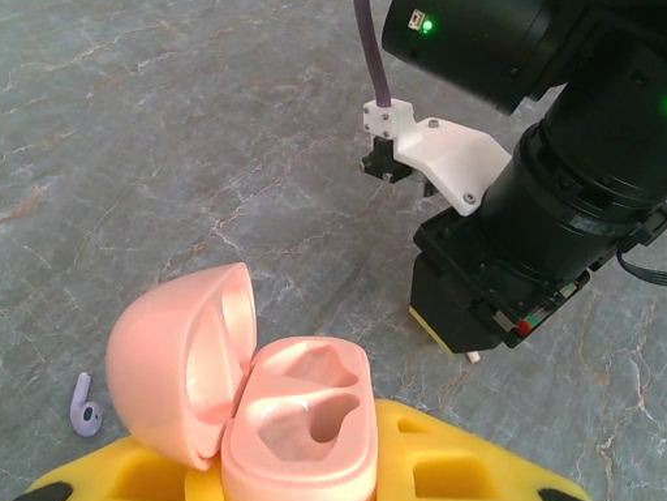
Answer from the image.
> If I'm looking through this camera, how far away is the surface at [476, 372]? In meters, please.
about 0.318m
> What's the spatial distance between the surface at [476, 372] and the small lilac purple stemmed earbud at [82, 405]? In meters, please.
about 0.222m
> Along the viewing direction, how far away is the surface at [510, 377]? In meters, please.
about 0.323m
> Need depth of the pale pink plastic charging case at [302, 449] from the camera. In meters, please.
about 0.071m
